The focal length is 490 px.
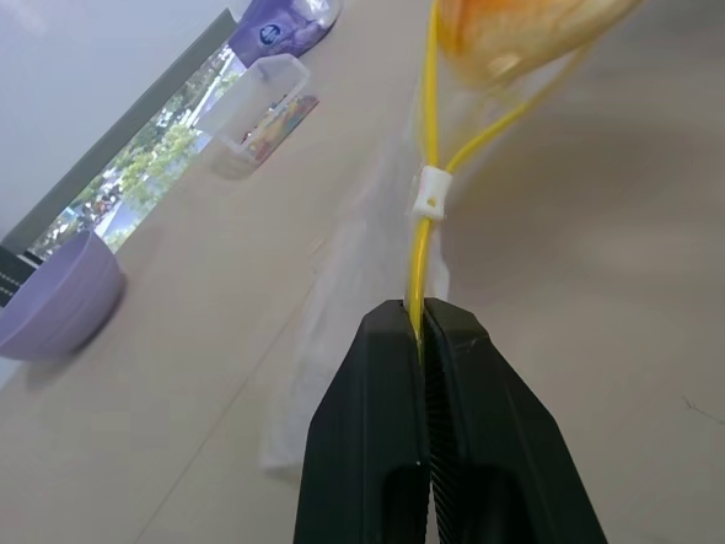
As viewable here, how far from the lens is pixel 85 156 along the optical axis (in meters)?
0.66

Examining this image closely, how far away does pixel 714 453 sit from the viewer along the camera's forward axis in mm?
101

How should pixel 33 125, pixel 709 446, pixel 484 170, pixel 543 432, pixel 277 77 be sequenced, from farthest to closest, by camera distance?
pixel 33 125 → pixel 277 77 → pixel 484 170 → pixel 709 446 → pixel 543 432

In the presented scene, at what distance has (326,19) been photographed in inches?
20.13

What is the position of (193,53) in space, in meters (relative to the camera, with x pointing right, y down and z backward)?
(-0.244, -0.316, -0.701)

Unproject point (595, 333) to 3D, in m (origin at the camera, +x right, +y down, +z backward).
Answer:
(0.065, 0.017, -0.134)

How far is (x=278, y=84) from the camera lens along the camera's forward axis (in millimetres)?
443

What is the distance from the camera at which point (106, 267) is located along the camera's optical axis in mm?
397

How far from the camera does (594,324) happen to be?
0.14 metres

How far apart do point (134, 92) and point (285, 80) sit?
0.35 m

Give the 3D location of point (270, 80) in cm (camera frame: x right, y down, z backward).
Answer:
(-8.5, -17.8, -45.2)

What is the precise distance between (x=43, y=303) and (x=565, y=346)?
1.261 feet

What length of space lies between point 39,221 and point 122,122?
17.4 centimetres

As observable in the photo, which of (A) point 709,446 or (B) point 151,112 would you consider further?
(B) point 151,112

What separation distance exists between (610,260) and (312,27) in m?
0.46

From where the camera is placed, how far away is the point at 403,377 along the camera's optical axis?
0.227ft

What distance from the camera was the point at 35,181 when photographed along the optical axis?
63.2cm

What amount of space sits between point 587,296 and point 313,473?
0.364 ft

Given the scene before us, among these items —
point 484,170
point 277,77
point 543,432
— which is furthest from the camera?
point 277,77

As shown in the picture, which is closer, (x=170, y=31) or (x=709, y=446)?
(x=709, y=446)

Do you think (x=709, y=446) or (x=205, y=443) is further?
(x=205, y=443)

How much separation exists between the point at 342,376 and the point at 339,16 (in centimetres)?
53.4

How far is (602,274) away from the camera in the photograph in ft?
0.47
